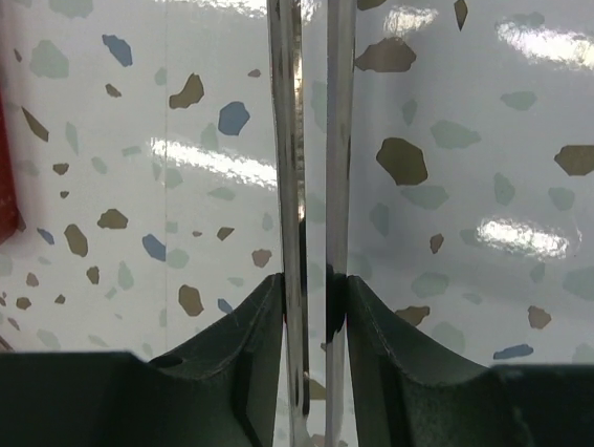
Could you work out the distance between the point at (145, 104) and the point at (454, 19) in centimetres? Number only. Answer: 12.8
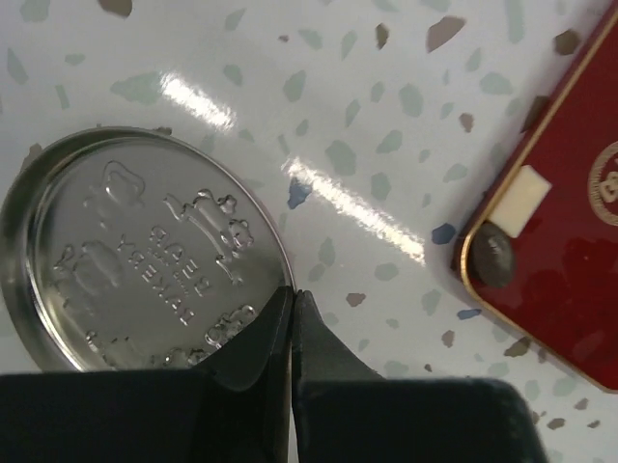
Could you work out the distance between the point at (457, 65) and the point at (599, 214) in centimetres? Number only. Answer: 13.4
